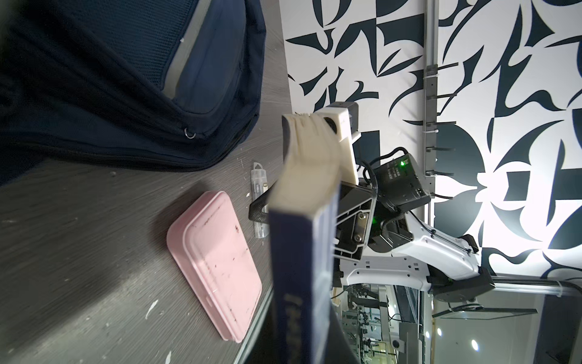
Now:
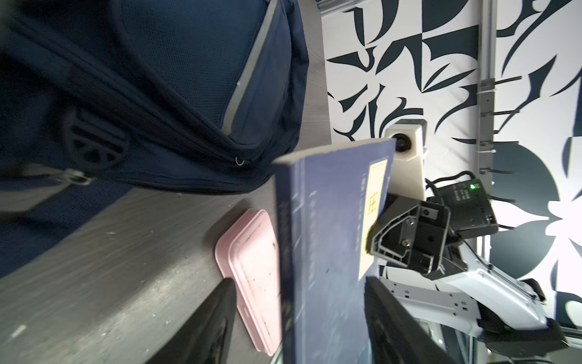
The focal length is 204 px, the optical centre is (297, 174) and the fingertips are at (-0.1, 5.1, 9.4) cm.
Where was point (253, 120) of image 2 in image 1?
[203, 86]
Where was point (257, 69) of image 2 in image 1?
[205, 27]
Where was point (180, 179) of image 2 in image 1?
[107, 148]
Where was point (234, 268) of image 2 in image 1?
[191, 255]
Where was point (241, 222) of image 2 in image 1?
[197, 205]
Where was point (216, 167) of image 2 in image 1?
[159, 139]
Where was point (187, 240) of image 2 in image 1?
[128, 228]
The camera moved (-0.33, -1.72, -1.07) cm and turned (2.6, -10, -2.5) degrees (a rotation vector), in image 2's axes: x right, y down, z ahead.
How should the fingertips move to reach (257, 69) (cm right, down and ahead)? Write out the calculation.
In image 1: (205, 27)
Lens distortion: small, but non-square pixels can throw off triangulation
Estimated depth ~ 22.7 cm
Right of the camera ~ -4.5 cm
Down from the camera ~ -11.0 cm
From the fingertips = (right, down, depth) - fingertips = (-4.5, -11.0, 22.7) - (-0.1, 5.1, 9.4) = (-4.4, -16.1, 13.3) cm
Between the fingers? no
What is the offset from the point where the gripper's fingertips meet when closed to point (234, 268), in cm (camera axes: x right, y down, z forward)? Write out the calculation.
In image 1: (191, 255)
Lens distortion: small, but non-square pixels can throw off triangulation
Estimated depth ~ 24.2 cm
Right of the camera ~ -7.5 cm
Down from the camera ~ 10.5 cm
From the fingertips = (right, down, depth) - fingertips = (-7.5, 10.5, 24.2) - (-0.1, 5.1, 9.4) = (-7.4, 5.4, 14.8) cm
Between the fingers? no
